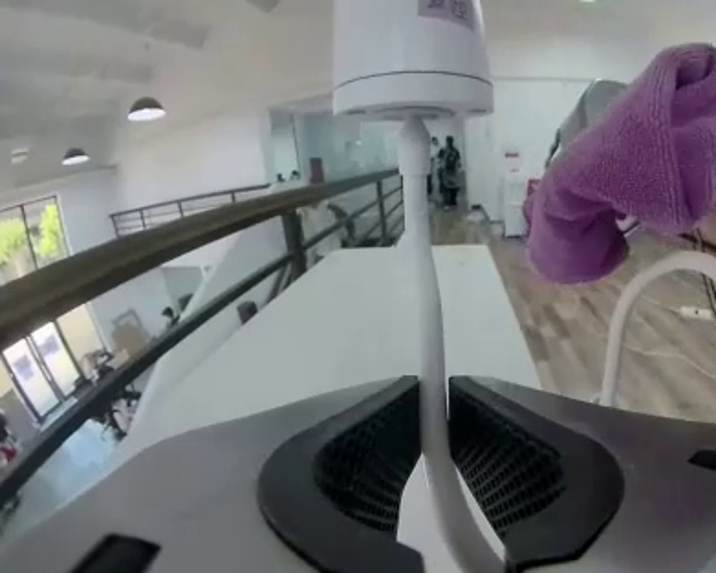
> What depth would a depth sensor at the camera report for point (667, 282) (metres)?
Measured from the camera, point (667, 282) is 1.59 m away.
> What depth would a depth sensor at the camera report for point (539, 114) (metres)?
Measured from the camera, point (539, 114) is 2.82 m away.
> What depth would a depth sensor at the camera report for point (539, 46) (metres)?
Measured from the camera, point (539, 46) is 2.40 m away.
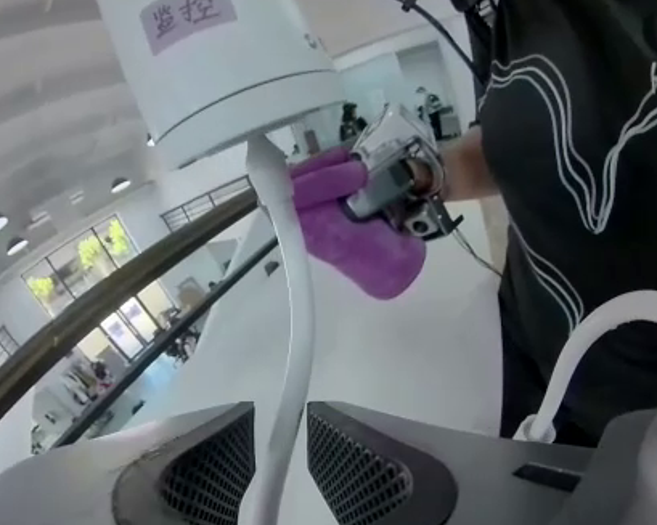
> What depth would a depth sensor at the camera report for point (68, 363) (metres)?
Measured from the camera, point (68, 363) is 4.34 m away.
> What depth would a depth sensor at the camera report for point (61, 397) (metres)?
Measured from the camera, point (61, 397) is 3.81 m away.
> What depth would a depth sensor at the camera report for point (102, 127) (metres)?
Measured from the camera, point (102, 127) is 3.29 m away.
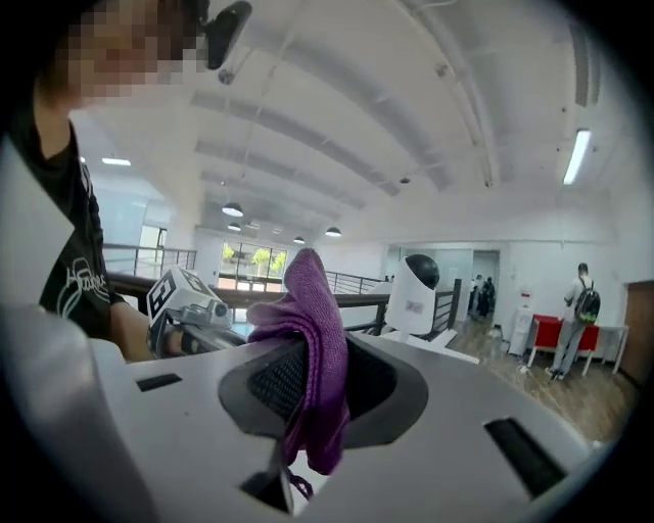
> What depth would a depth sensor at the camera report for point (288, 171) (metres)?
Measured from the camera, point (288, 171) is 4.07 m away.
> What depth would a depth sensor at the camera report for point (360, 206) (metres)?
Measured from the camera, point (360, 206) is 5.73 m away.
> What depth would a depth sensor at the camera report for point (241, 242) (metres)?
Measured from the camera, point (241, 242) is 6.76 m away.
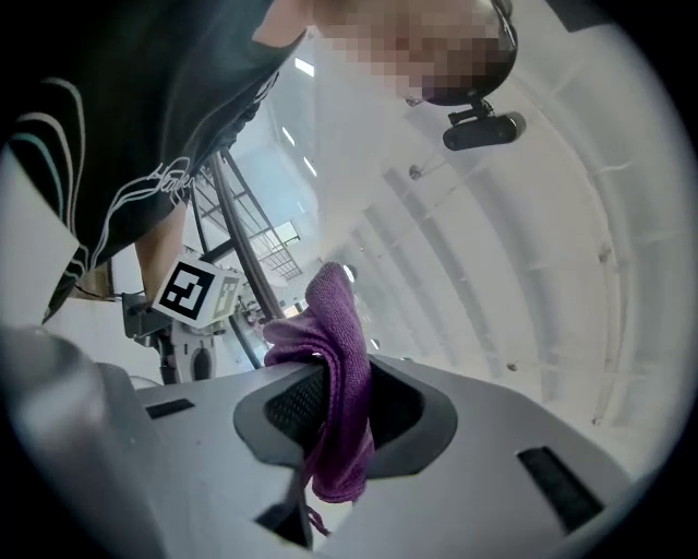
> What depth would a depth sensor at the camera report for point (376, 216) (metres)?
Measured from the camera, point (376, 216) is 4.62 m away.
> What depth would a depth sensor at the camera report for point (386, 292) (metres)?
Measured from the camera, point (386, 292) is 5.91 m away.
> What depth would a depth sensor at the camera report for point (396, 130) (metres)?
Measured from the camera, point (396, 130) is 2.29 m away.
